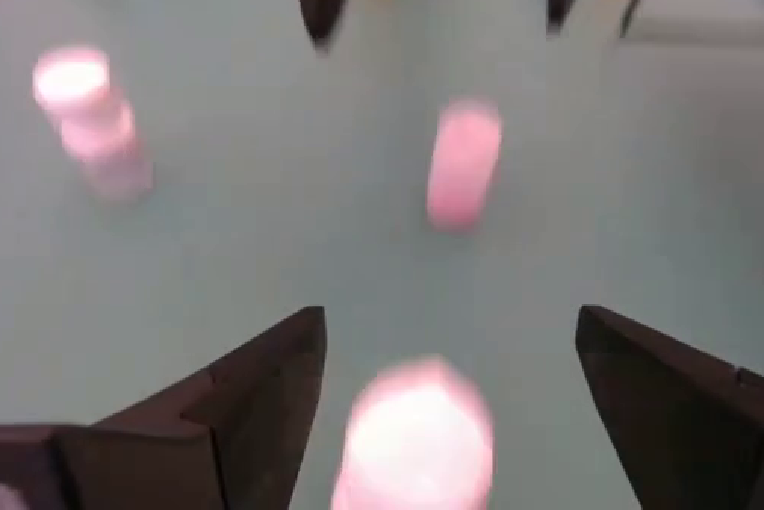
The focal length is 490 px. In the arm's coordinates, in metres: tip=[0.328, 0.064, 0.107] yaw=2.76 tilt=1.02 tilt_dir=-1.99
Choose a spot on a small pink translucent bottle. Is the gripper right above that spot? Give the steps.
Small pink translucent bottle: pixel (419, 454)
Spot straight below the gripper: (414, 460)
Offset right in the picture ≈ -0.005 m
Offset up in the picture ≈ -0.018 m
Picture right, in the arm's axes = (cos(yaw), sin(yaw)) = (cos(2.76), sin(2.76)) = (-0.928, 0.372)
Picture up, in the arm's axes = (-sin(yaw), cos(yaw)) = (-0.372, -0.928)
Move = offset right × picture right + offset up × picture up = -0.005 × (-0.928, 0.372) + (-0.018) × (-0.372, -0.928) = (0.011, 0.015) m
New position = tip + move = (0.328, 0.064) + (0.011, 0.015) = (0.339, 0.079) m
Distance to move = √(0.011² + 0.015²) = 0.019 m
Lined up (within 0.02 m)? 0.019 < 0.02, so yes
